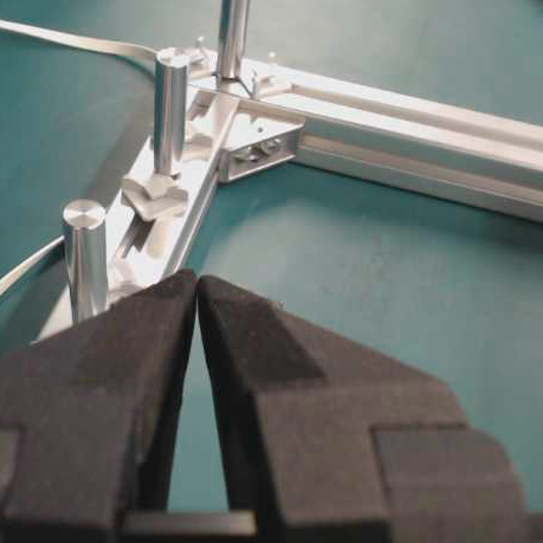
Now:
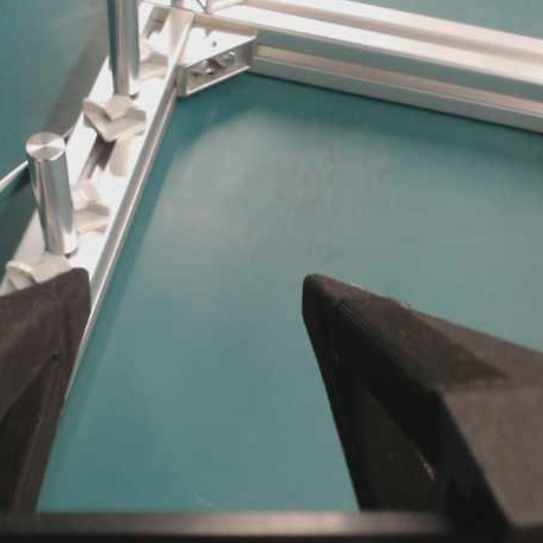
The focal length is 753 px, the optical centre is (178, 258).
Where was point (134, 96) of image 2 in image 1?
[175, 176]
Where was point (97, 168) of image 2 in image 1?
[133, 248]
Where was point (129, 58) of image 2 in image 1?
[174, 136]
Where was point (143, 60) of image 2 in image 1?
[187, 141]
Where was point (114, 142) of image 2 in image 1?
[152, 222]
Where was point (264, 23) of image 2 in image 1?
[311, 111]
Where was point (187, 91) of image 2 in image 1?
[229, 177]
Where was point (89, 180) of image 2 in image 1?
[124, 259]
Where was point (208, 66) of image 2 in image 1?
[252, 153]
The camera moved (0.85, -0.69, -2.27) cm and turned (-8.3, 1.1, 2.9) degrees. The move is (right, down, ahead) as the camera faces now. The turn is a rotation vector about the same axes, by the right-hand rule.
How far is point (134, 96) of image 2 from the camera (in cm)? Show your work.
Same point in image 1: (175, 176)
Lens distortion: small
Corrected for the turn = (175, 176) rotated by (8.3, -1.1, -2.9) degrees = (153, 64)
Shift in y = 64 - 96 = -32 px
Pixels from centre = 64 - 258 = -194 px
Depth = (focal length * move down - pixels from centre * move ahead) / shift = (753 * (-0.69) - (-194) * (-2.27)) / (-32) = (-519.57 - 440.38) / (-32) = -959.95 / (-32) = 30.0 cm
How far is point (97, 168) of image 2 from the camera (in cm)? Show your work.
Same point in image 1: (133, 248)
Lens distortion: small
Corrected for the turn = (133, 248) rotated by (8.3, -1.1, -2.9) degrees = (115, 141)
Shift in y = 141 - 168 = -27 px
Pixels from centre = 141 - 258 = -117 px
Depth = (focal length * move down - pixels from centre * move ahead) / shift = (753 * (-0.69) - (-117) * (-2.27)) / (-27) = (-519.57 - 265.59) / (-27) = -785.16 / (-27) = 29.1 cm
